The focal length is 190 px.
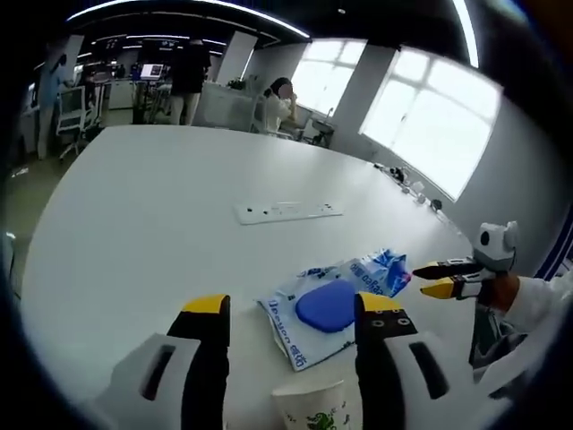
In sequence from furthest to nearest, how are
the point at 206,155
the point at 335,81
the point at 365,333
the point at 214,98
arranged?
the point at 335,81 > the point at 214,98 > the point at 206,155 > the point at 365,333

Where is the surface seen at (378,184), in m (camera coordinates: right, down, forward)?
(0.478, -0.160, 0.972)

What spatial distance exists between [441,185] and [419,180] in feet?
1.048

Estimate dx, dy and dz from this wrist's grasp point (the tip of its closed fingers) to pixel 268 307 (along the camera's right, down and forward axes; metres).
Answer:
(-0.025, 0.056, 0.070)

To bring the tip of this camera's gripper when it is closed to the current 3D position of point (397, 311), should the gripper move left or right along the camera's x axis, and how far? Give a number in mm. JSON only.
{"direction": "right", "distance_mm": 55}

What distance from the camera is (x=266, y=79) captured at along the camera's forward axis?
4297mm

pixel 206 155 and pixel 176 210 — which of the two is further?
pixel 206 155

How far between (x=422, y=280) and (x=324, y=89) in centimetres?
367.7

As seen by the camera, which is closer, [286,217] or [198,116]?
[286,217]

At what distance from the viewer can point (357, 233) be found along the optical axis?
45.9 cm

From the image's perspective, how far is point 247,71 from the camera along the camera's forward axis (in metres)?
4.696

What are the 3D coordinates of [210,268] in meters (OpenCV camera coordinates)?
(-0.113, 0.075, 0.235)

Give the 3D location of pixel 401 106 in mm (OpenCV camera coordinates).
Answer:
(1542, -1521, 2026)

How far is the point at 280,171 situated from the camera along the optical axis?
1.918 ft

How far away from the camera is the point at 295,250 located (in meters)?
0.329

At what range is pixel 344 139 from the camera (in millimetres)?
2791

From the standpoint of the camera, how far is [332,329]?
0.693 ft

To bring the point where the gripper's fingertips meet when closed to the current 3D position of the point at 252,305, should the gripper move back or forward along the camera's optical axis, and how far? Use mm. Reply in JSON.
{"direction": "forward", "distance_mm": 94}

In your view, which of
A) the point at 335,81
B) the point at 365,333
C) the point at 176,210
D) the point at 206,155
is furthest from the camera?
the point at 335,81

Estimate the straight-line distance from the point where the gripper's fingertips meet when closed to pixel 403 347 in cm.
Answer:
8.7

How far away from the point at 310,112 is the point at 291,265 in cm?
299.6

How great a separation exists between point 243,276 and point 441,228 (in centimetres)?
121.2

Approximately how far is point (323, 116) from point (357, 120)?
0.750 meters

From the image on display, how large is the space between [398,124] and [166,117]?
3.401 meters

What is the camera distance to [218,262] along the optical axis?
0.248m

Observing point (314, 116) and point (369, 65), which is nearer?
point (369, 65)

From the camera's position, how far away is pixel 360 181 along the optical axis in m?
0.870
